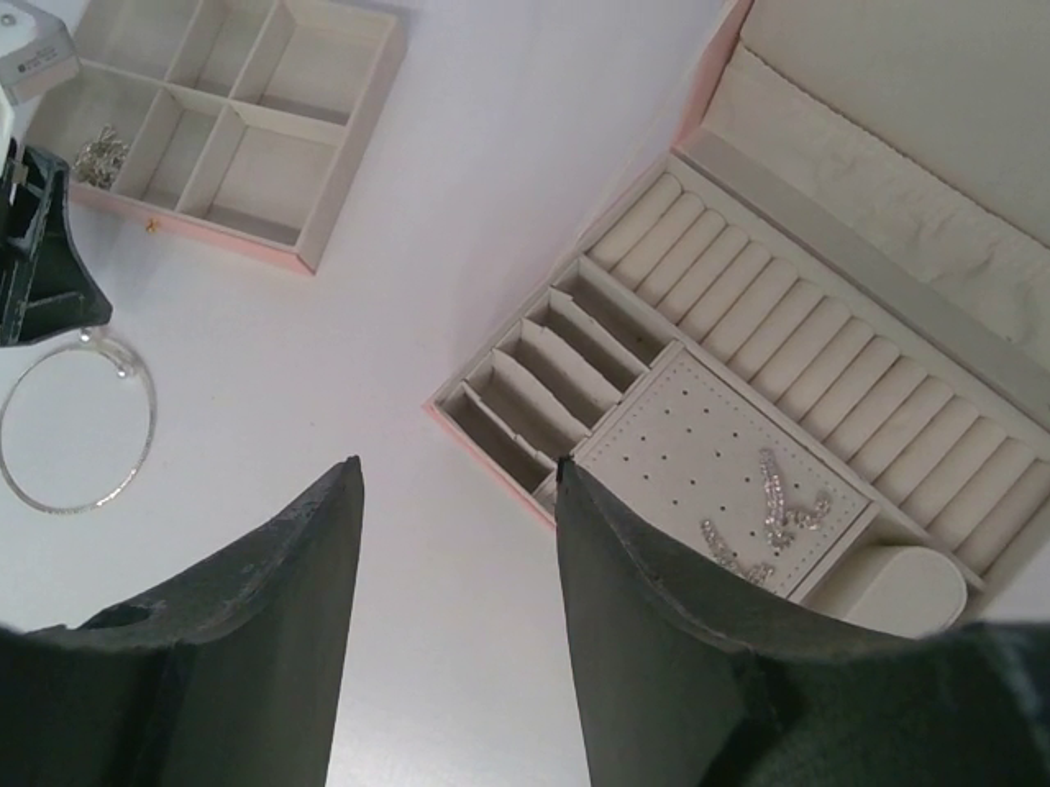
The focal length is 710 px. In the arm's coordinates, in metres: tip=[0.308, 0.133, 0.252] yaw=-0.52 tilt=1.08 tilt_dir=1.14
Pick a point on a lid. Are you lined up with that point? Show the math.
Lid: at (949, 115)
Going straight down, the gripper lands at: (523, 499)
Gap right in the image ≈ 0.158 m
Gap up in the image ≈ 0.129 m
Image right, in the arm's axes = (cos(yaw), sin(yaw)) = (cos(-0.52), sin(-0.52)) = (0.868, -0.497)
Image up, in the arm's axes = (-sin(yaw), cos(yaw)) = (0.497, 0.868)
Move = gap right × image right + gap up × image up = 0.158 × (0.868, -0.497) + 0.129 × (0.497, 0.868) = (0.201, 0.033) m
New position = tip + move = (0.308, 0.133) + (0.201, 0.033) = (0.509, 0.166) m
Distance to move = √(0.201² + 0.033²) = 0.204 m
Lined up (within 0.02 m)? 0.204 ≥ 0.02, so no
